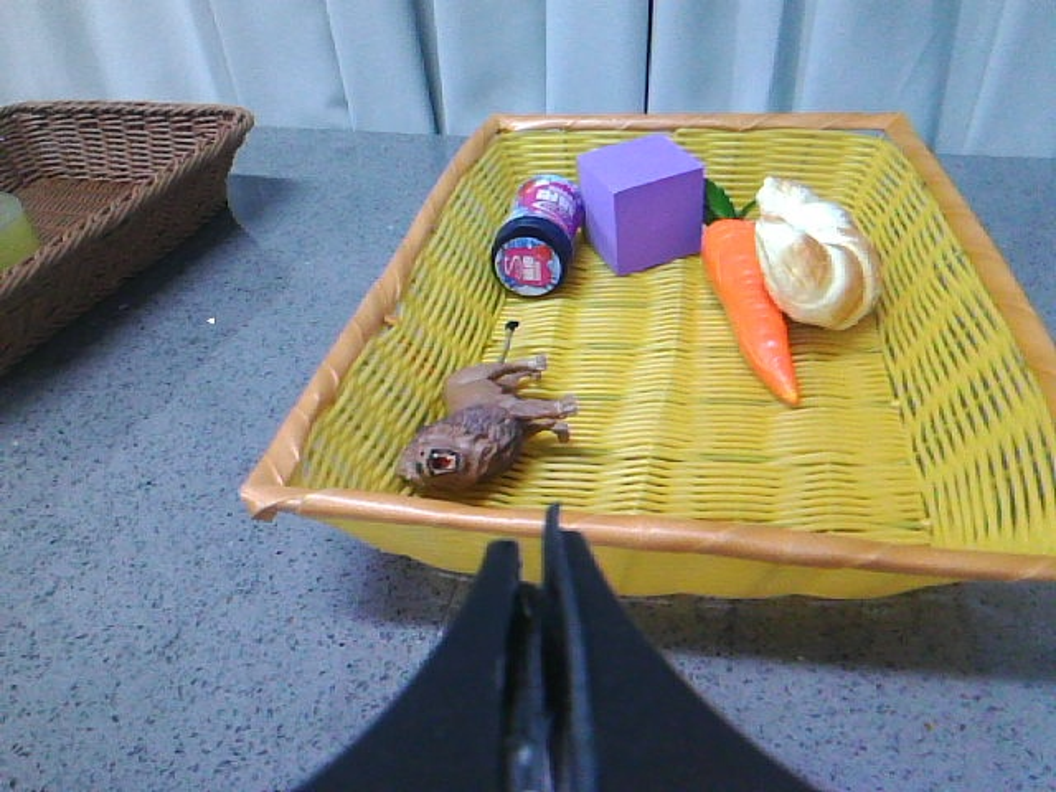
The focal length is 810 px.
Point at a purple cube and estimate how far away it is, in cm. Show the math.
Position in the image: (641, 200)
Edge pixels: (631, 141), (661, 263)
Size in pixels = sqrt((661 - 631)^2 + (263 - 141)^2) = 126 px
Actual size: about 7.9 cm
Distance from the camera = focal length * actual size / size in pixels = 810 * 7.9 / 126 = 50.8 cm
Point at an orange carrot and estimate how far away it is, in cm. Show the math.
Position in the image: (751, 304)
Edge pixels: (729, 322), (778, 305)
Size in pixels = sqrt((778 - 729)^2 + (322 - 305)^2) = 52 px
Actual size: about 2.7 cm
Distance from the camera = focal length * actual size / size in pixels = 810 * 2.7 / 52 = 42.1 cm
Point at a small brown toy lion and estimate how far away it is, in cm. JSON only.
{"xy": [485, 426], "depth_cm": 34.4}
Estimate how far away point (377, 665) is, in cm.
30.6
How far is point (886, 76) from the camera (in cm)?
64.8
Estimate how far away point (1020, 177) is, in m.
0.627
